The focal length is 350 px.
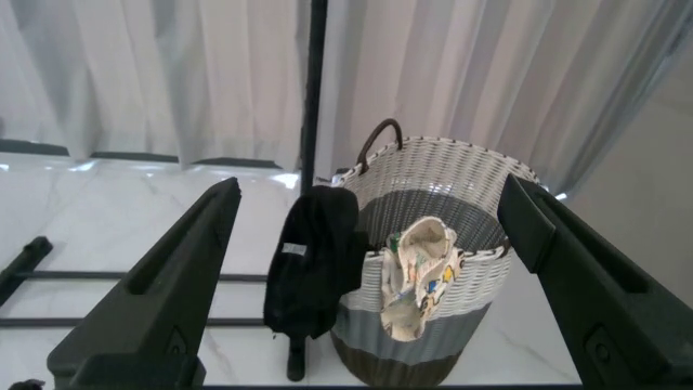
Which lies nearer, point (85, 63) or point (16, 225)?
point (16, 225)

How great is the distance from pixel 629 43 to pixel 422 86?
0.762 m

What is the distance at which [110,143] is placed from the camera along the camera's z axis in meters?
1.354

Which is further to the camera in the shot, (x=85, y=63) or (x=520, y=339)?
(x=85, y=63)

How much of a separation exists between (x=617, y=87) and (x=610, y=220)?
0.577 meters

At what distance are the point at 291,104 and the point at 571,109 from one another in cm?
113.1

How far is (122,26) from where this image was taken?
1.156 m

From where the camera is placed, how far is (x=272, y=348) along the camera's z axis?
0.801m

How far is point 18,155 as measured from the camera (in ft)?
4.146

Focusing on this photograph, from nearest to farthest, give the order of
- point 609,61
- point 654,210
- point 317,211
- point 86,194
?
point 317,211 → point 654,210 → point 86,194 → point 609,61

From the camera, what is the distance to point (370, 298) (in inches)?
21.22

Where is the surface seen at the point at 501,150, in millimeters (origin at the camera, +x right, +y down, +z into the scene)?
(676, -194, 1482)

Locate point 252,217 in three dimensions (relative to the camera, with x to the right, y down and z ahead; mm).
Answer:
(-307, 73, 1177)

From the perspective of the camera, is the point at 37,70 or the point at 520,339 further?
the point at 37,70

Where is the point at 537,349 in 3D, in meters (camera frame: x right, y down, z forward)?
(0.506, 0.401, 0.897)

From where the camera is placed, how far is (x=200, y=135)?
136.7 centimetres

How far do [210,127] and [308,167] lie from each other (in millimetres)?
859

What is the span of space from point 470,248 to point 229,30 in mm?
1050

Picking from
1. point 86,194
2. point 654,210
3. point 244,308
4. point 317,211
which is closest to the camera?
point 317,211

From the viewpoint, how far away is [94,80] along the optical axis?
4.104ft

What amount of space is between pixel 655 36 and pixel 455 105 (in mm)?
726

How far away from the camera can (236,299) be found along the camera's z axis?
2.944 ft

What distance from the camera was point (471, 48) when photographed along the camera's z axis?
1196mm
